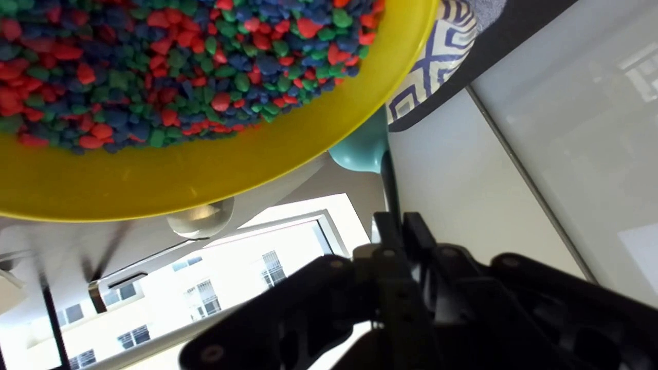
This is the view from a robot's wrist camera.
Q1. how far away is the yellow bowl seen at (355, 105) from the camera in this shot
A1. Close to 21.1 cm.

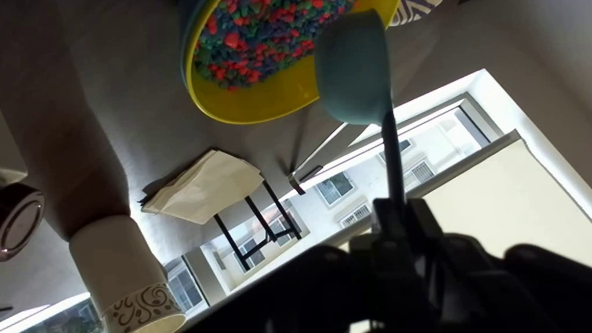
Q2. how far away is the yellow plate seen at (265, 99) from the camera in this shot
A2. Close to 38.0 cm.

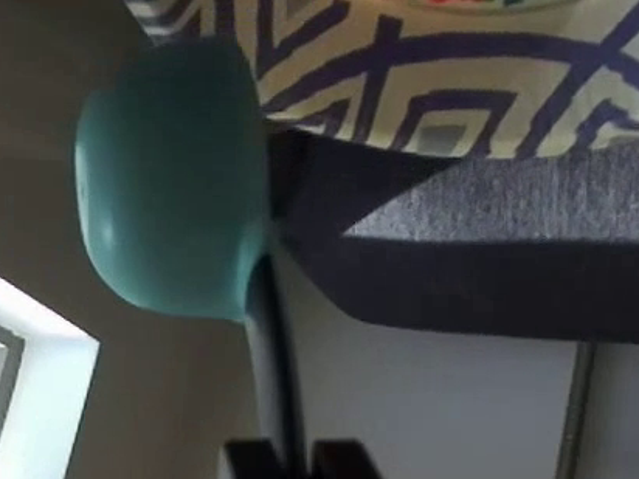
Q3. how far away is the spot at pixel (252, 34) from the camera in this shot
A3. Close to 33.0 cm.

